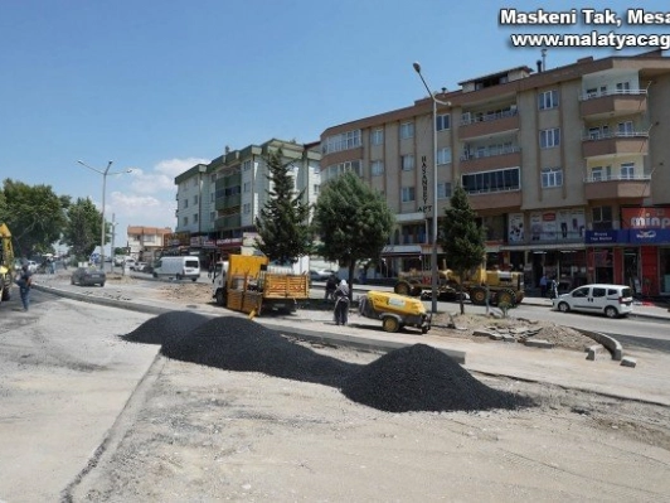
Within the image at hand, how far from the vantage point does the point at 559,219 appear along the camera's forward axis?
37.8 meters

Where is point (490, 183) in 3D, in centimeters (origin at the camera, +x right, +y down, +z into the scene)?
(1241, -545, 4061)

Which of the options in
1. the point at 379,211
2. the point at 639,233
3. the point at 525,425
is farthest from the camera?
the point at 639,233

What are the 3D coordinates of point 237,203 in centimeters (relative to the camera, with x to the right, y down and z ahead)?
(-1294, -634, 6622)

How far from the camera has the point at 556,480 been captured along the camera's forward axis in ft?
16.9

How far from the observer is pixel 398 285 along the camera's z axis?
31075 mm

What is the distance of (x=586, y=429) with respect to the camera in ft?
23.2

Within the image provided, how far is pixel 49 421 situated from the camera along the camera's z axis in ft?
19.7

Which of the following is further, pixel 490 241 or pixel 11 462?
pixel 490 241

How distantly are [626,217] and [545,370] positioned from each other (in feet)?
90.3

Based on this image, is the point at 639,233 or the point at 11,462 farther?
the point at 639,233

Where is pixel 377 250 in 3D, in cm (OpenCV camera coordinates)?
(202, -7, 2432)

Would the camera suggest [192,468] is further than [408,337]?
No

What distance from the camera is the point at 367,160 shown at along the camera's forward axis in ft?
160

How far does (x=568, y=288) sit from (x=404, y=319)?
24221mm

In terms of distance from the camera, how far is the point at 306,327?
16.4 meters

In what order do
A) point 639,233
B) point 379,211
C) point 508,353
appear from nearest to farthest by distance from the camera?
point 508,353
point 379,211
point 639,233

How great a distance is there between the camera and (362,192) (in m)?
24.2

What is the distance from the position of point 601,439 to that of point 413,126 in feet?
136

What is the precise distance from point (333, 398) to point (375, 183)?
41.0 m

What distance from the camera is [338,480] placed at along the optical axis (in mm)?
4819

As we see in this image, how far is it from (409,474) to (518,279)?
25.2 meters

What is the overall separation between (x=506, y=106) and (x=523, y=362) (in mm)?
33791
